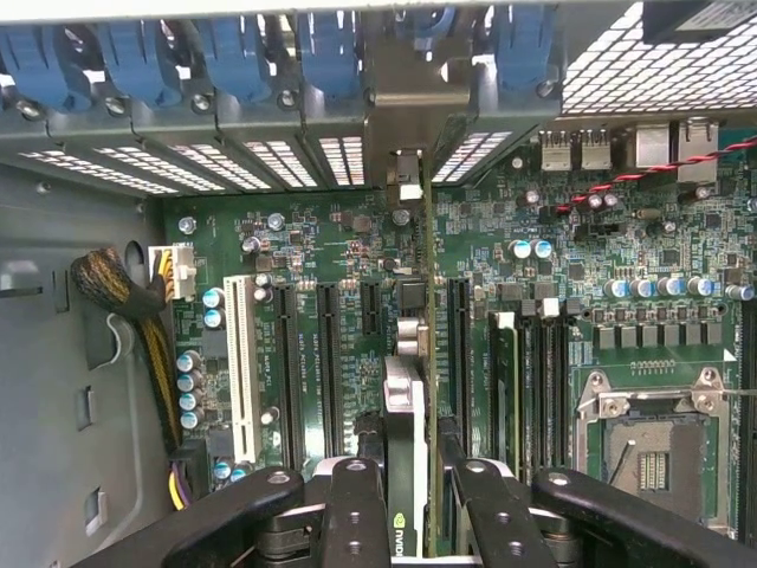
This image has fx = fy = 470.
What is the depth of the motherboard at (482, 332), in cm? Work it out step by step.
True span ≈ 27.5 cm
Endpoints: (175, 318), (744, 345)
Span in pixels = √((744 − 175)² + (345 − 318)²) = 570 px
Depth = focal length × true span / span in pixels = 470 × 27.5 / 570 = 22.7 cm
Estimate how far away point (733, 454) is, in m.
0.228
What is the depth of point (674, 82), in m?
0.149
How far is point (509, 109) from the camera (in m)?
0.110
